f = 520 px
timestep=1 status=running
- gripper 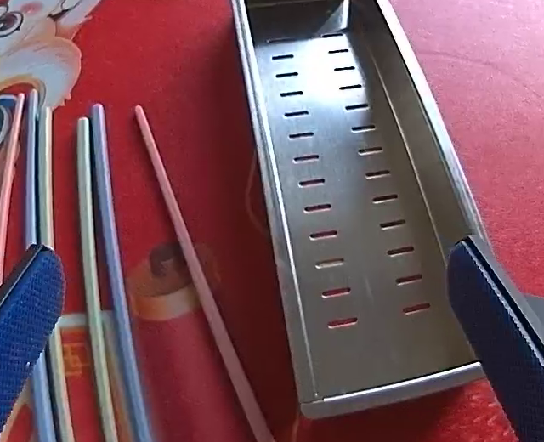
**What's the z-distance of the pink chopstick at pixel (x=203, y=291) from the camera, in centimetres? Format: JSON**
{"estimate_cm": 25.4}

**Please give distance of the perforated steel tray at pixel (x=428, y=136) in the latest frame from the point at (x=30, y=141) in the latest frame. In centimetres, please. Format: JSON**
{"estimate_cm": 23.0}

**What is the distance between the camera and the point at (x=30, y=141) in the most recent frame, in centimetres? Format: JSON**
{"estimate_cm": 29.3}

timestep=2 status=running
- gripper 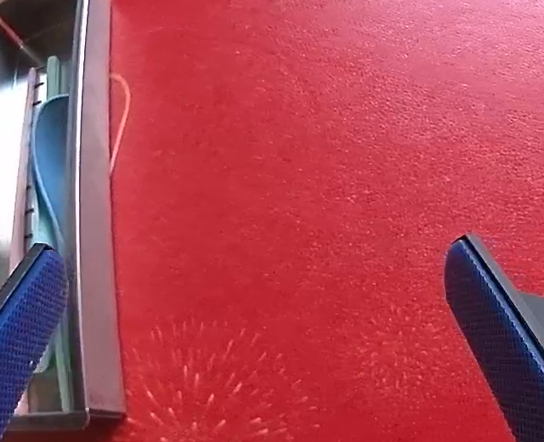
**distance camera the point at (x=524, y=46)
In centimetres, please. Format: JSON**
{"estimate_cm": 22.2}

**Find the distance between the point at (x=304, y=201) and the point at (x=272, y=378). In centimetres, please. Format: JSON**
{"estimate_cm": 7.7}

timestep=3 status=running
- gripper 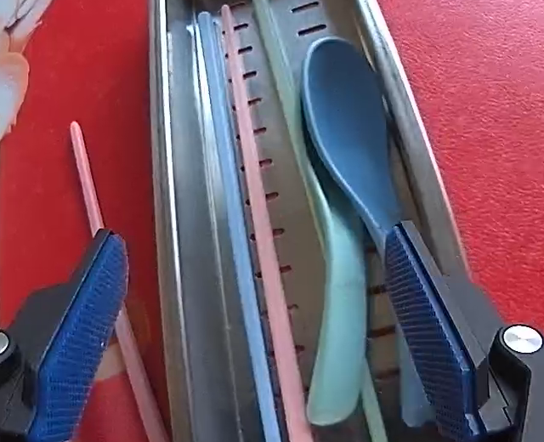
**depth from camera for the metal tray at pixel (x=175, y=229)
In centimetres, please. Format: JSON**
{"estimate_cm": 17.8}

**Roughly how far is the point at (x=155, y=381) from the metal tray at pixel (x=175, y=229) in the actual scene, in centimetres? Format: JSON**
{"estimate_cm": 6.9}

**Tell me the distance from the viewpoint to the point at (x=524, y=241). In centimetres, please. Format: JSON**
{"estimate_cm": 18.0}

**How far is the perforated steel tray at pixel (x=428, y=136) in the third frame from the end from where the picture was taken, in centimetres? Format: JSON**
{"estimate_cm": 25.8}

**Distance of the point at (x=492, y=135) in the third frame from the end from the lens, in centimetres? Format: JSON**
{"estimate_cm": 29.9}

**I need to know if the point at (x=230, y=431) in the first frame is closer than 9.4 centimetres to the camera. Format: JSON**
{"estimate": false}

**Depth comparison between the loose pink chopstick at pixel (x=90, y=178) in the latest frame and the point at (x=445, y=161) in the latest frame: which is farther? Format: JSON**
{"estimate": "loose pink chopstick at pixel (x=90, y=178) in the latest frame"}

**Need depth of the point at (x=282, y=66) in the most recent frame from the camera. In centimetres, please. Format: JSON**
{"estimate_cm": 23.3}

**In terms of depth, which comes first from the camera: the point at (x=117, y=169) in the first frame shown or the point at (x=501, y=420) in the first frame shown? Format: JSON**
{"estimate": "point at (x=501, y=420) in the first frame shown"}

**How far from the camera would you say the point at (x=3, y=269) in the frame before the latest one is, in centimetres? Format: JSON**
{"estimate_cm": 26.3}

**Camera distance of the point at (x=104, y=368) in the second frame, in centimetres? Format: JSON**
{"estimate_cm": 20.5}

